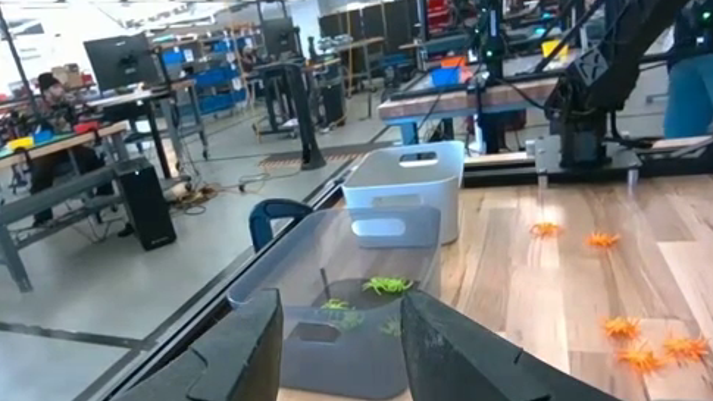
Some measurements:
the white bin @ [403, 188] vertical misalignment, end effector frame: down: 8.3cm
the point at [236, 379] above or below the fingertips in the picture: below
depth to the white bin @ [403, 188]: 54.0cm
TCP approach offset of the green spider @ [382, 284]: 34.4cm
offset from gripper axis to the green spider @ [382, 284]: right: 7.0cm, down: 16.1cm
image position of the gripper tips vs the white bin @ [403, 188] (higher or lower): lower
